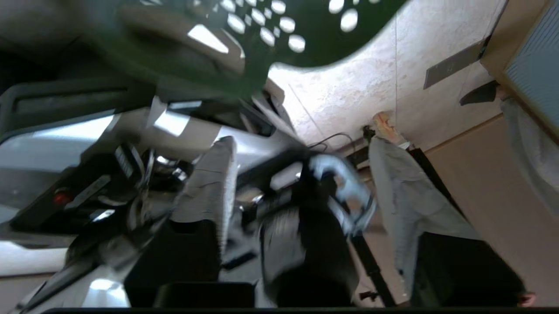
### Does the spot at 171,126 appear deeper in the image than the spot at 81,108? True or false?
True

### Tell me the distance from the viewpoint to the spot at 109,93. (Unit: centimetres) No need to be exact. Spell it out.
Thirty-six centimetres

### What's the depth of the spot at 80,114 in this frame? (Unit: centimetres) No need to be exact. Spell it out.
Thirty-four centimetres

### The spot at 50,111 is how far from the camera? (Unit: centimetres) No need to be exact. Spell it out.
Thirty-three centimetres

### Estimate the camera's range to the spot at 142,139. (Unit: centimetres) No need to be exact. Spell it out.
Forty centimetres

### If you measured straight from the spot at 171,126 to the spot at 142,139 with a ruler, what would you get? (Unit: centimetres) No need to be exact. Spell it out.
Five centimetres

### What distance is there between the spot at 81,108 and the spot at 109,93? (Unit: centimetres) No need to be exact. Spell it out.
Four centimetres

